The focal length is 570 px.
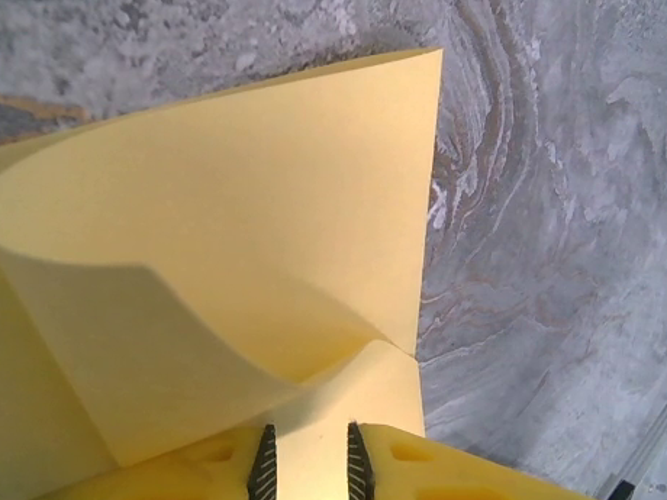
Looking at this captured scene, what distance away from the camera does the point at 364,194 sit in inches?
3.66

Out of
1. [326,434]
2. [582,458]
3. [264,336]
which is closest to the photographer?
[264,336]

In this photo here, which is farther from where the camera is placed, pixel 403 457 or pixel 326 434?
pixel 326 434

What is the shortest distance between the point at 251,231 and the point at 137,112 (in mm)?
23

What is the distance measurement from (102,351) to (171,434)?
0.02 meters

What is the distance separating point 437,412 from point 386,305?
0.05 meters

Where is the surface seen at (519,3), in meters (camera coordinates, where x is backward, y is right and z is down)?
(-0.112, 0.036, -0.048)

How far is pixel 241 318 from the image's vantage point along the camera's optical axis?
0.262 ft

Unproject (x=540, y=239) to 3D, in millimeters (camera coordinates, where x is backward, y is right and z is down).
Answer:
(-162, 57, -3)

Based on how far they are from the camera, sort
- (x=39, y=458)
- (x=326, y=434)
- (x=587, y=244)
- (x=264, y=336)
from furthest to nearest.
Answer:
(x=587, y=244)
(x=326, y=434)
(x=264, y=336)
(x=39, y=458)

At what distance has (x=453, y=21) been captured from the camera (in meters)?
0.10

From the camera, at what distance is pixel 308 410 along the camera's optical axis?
0.10 metres

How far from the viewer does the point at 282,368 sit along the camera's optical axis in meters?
0.09

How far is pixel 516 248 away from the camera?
15.1 centimetres

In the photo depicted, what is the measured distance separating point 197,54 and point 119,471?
0.170 ft

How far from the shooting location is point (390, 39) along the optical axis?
86 mm

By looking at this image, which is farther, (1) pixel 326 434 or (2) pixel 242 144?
(1) pixel 326 434

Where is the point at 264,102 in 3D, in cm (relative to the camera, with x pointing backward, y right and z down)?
(-7.1, -0.9, -1.9)

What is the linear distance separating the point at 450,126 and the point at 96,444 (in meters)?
0.08

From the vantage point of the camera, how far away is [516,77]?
0.12 meters

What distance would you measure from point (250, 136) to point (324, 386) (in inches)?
1.91

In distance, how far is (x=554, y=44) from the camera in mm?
129

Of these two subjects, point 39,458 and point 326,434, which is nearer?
point 39,458
